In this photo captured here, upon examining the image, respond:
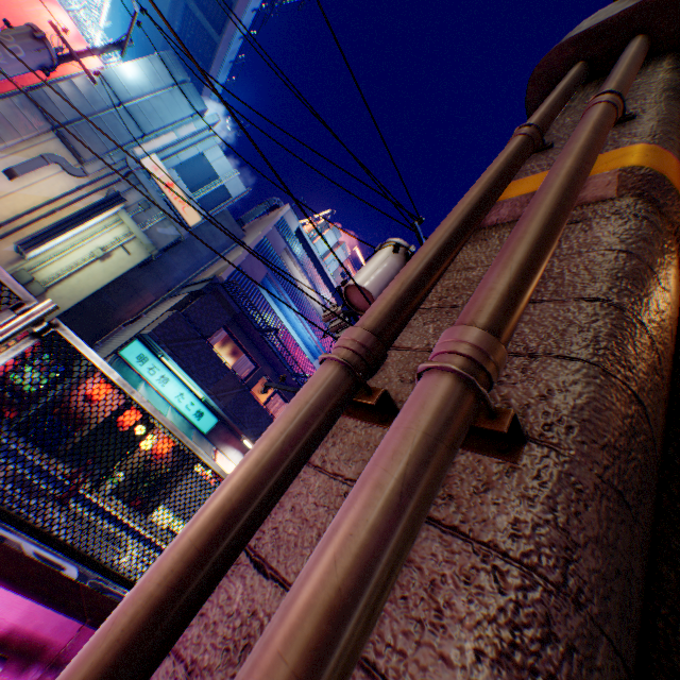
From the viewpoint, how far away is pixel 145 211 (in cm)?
1341

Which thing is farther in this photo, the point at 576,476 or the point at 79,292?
the point at 79,292

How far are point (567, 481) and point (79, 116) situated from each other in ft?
53.9

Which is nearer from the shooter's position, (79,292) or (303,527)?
(303,527)

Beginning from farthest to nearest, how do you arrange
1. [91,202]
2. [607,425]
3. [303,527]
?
[91,202], [303,527], [607,425]

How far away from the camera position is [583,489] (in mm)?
1041

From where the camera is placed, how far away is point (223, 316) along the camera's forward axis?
41.9 feet

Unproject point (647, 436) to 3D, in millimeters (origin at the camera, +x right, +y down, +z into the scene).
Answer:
(1207, 377, 1334)

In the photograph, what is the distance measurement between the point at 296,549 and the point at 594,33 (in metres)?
5.63

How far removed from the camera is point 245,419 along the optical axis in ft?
43.8

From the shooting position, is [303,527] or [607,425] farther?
[303,527]

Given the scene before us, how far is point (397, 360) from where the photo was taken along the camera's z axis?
1.88 metres

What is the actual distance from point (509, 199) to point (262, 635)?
2875mm

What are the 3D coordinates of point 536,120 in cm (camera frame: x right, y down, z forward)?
(171, -192, 297)

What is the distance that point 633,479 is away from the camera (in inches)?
46.5

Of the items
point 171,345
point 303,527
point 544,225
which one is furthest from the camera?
point 171,345

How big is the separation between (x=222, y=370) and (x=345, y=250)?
52.8ft

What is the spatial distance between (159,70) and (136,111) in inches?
81.7

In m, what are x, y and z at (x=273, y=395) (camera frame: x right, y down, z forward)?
(-3.10, 2.60, 15.85)

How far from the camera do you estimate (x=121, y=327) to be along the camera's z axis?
44.2ft

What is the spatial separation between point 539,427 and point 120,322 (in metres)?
17.5

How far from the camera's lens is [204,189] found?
1503 centimetres

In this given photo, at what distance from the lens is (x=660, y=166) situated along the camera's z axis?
2.03 meters
